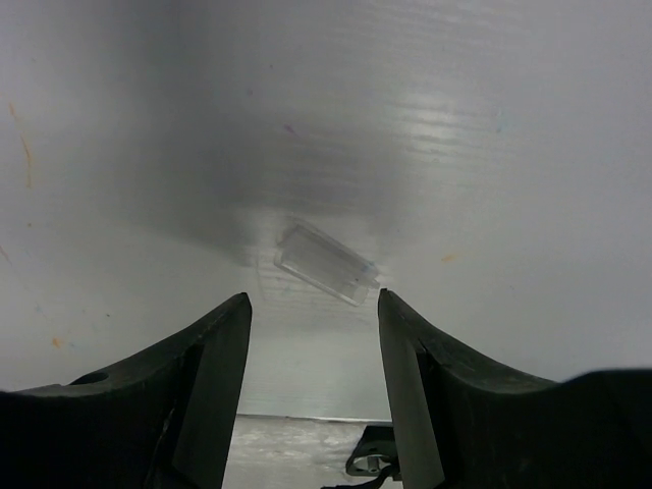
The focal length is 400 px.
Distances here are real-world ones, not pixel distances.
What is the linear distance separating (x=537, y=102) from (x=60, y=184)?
0.501ft

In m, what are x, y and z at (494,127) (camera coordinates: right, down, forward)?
(0.052, -0.037, 0.125)

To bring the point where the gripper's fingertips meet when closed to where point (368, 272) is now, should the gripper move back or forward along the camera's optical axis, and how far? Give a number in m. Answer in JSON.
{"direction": "forward", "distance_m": 0.020}

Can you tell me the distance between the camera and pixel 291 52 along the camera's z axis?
0.348 ft

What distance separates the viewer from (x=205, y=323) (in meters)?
0.109

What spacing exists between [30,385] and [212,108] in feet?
0.679

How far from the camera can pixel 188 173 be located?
0.131 meters

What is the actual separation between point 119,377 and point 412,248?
11.5 centimetres

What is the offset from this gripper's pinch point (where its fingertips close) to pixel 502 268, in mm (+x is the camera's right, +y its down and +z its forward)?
(80, -10, 22)

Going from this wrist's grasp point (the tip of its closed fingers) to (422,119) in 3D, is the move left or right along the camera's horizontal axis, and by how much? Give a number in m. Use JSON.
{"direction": "right", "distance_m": 0.034}

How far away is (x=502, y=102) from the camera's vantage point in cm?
11.9

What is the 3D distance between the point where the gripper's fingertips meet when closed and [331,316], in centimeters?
4.3

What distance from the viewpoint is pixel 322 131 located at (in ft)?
0.403

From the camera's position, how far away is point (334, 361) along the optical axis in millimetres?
218

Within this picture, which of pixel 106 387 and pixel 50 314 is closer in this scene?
pixel 106 387

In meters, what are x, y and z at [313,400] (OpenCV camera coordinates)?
(-0.009, 0.096, 0.252)

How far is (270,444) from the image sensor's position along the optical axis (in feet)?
0.973

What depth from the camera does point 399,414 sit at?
103mm

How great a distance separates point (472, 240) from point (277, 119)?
3.52 inches

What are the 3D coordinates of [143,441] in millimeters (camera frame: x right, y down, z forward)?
(-29, 30, 62)

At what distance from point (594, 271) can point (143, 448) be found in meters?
0.187

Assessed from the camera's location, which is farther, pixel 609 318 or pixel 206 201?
pixel 609 318

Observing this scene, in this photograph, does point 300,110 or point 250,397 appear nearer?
point 300,110

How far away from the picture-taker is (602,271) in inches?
6.94

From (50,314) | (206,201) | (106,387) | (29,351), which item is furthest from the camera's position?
(29,351)

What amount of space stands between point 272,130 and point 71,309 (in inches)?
5.02

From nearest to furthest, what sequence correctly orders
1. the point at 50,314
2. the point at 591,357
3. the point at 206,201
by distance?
1. the point at 206,201
2. the point at 50,314
3. the point at 591,357
